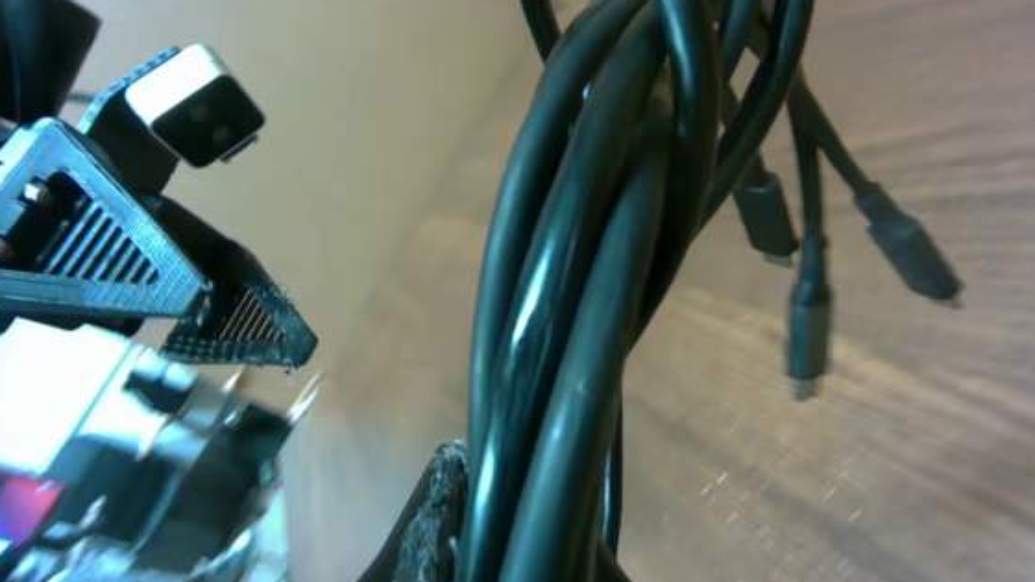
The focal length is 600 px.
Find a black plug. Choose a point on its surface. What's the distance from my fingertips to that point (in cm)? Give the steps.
Where the fingertips would meet: at (517, 479), depth ≈ 9.5 cm
Black plug: at (906, 244), depth ≈ 27.6 cm
Ahead = object depth - fingertip depth = 27.6 - 9.5 = 18.1 cm
Right of the fingertips ≈ 18.0 cm
Down from the fingertips ≈ -4.2 cm
Distance = √(ahead² + right² + down²) = √(18.1² + 18.0² + (-4.2)²) = 25.9 cm
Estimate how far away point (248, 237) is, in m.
0.846
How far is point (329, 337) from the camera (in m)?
0.911
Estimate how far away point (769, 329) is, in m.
0.313
